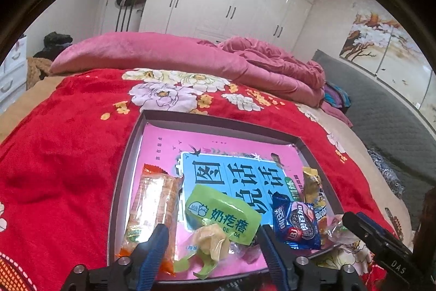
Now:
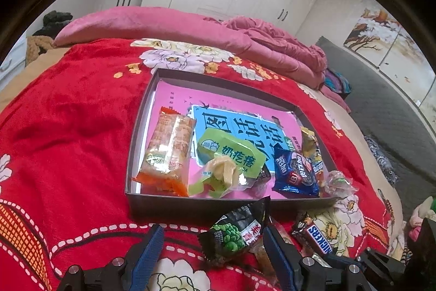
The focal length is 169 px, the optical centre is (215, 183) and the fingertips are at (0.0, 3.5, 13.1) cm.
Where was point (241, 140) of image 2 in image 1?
[233, 198]
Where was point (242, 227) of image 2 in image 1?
out of view
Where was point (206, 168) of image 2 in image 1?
[193, 241]
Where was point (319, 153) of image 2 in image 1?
[323, 196]
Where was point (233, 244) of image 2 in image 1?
out of view
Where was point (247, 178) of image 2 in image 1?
[239, 245]
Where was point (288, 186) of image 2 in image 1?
[286, 242]
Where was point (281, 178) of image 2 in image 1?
[279, 234]
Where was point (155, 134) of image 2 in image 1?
[136, 203]
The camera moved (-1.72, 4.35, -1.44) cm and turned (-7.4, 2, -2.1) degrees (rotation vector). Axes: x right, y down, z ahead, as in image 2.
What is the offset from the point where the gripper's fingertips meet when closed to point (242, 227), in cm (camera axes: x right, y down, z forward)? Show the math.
Match in image 1: out of view, so can't triangulate
Depth by eye ≈ 13.2 cm
Right of the camera = (x - centre x) × depth / focal length = (242 - 215) × 13.2 / 169 = 2.1 cm
Down from the camera = (y - centre y) × depth / focal length = (227 - 183) × 13.2 / 169 = 3.4 cm
Offset = (right, down, depth) - fingertips = (2.1, 3.4, 13.2) - (0.0, 3.5, 13.1) = (2.1, -0.1, 0.1) cm
Between the fingers? maybe
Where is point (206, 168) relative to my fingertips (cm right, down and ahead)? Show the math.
Match in image 1: (193, 241)
Lens distortion: small
Corrected for the turn = (193, 241) rotated by (7.4, -2, 2.1) degrees = (186, 217)
Disparity in y = 217 - 168 = 49 px
Pixels from centre = 217 - 183 = 34 px
Depth = (focal length × move down - pixels from centre × move ahead) / disparity = (169 × 4.35 - 34 × (-1.44)) / 49 = (735.15 - (-48.96)) / 49 = 784.11 / 49 = 16.0 cm
Right of the camera = (x - centre x) × depth / focal length = (206 - 215) × 16.0 / 169 = -0.9 cm
Down from the camera = (y - centre y) × depth / focal length = (168 - 183) × 16.0 / 169 = -1.4 cm
Offset = (right, down, depth) - fingertips = (-0.9, -1.4, 16.0) - (0.0, 3.5, 13.1) = (-0.9, -4.9, 2.9) cm
Between the fingers? no
